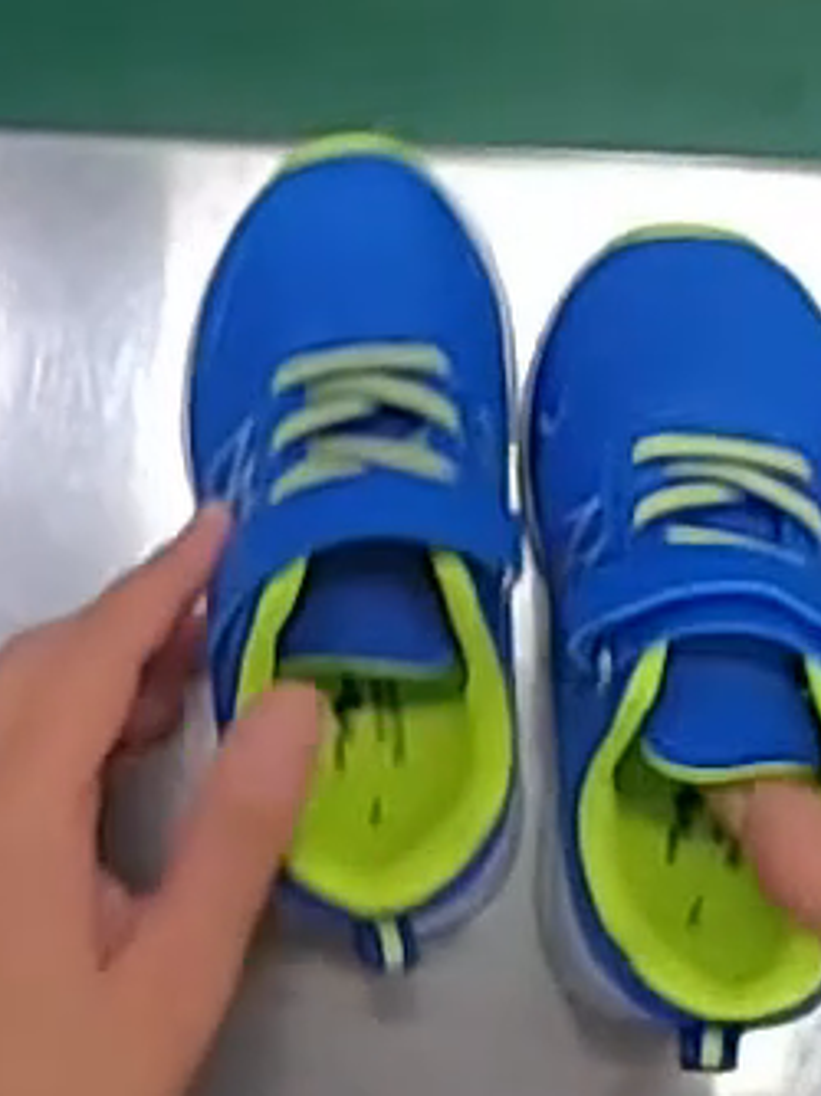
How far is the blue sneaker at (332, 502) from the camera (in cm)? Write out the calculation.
Edge pixels: (353, 133), (379, 970)
Real span across the line of sight ≈ 16.8 cm
Apparent span = √((379 - 353)² + (970 - 133)²) = 837 px
Focal length ≈ 2050 px
Distance from the camera = focal length × real span / apparent span = 2050 × 16.8 / 837 = 41.1 cm
